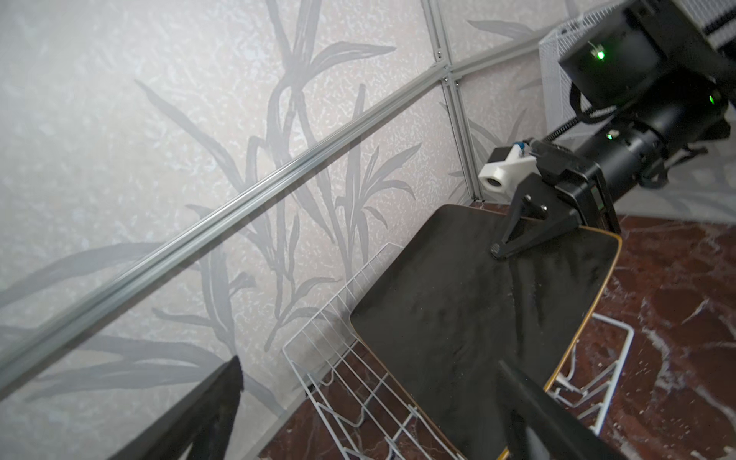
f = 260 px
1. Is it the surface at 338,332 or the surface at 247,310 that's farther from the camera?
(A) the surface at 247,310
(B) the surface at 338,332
B
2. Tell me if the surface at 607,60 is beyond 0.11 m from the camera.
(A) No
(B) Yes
B
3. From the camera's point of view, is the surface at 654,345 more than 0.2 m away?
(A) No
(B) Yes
B
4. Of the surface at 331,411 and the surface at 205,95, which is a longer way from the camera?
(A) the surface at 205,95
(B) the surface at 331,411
B
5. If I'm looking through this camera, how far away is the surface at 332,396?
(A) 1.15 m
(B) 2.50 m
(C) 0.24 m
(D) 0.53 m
D
